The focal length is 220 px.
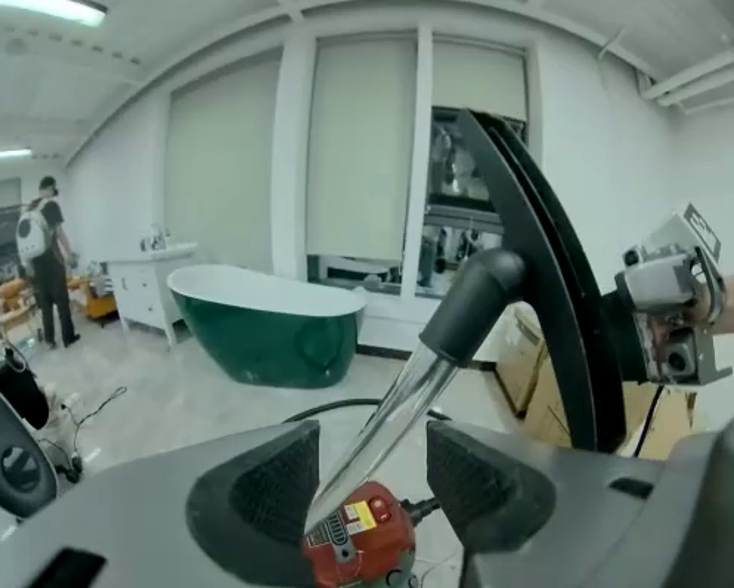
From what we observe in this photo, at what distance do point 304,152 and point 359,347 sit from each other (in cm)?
153.5

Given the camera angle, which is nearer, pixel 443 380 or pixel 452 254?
pixel 443 380

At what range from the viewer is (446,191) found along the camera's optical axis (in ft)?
5.003

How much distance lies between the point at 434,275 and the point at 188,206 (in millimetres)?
2364

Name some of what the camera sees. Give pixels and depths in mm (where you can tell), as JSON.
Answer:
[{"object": "clear wand tube", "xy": [399, 402]}, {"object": "green bathtub", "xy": [266, 324], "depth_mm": 1058}]

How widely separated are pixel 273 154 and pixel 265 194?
32.8 cm

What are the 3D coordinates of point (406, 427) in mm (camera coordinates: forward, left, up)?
(127, -25, -86)

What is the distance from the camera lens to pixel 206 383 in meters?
1.178

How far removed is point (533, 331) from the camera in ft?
3.332

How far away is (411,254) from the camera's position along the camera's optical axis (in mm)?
1448

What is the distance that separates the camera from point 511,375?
120.3 centimetres

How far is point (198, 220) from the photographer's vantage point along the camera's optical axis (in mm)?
1785

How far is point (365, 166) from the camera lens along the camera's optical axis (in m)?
1.502

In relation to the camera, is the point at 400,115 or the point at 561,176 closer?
the point at 561,176

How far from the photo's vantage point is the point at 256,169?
1.594 m

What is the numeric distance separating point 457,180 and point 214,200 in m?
2.019

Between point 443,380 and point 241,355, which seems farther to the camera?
point 241,355

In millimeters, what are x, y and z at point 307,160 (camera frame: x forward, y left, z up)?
(1554, 450, 1023)
